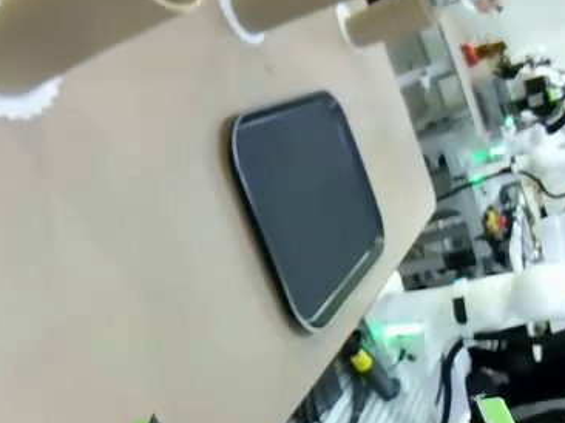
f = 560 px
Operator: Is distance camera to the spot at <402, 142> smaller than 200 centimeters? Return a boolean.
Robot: true
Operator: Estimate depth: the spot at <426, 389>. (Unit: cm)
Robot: 132.0 centimeters
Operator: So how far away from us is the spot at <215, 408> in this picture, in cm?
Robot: 47.4 centimeters
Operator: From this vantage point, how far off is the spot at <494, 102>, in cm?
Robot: 244.5 centimeters
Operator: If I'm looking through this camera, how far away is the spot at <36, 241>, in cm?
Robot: 35.9 centimeters
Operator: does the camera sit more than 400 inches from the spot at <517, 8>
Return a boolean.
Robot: false
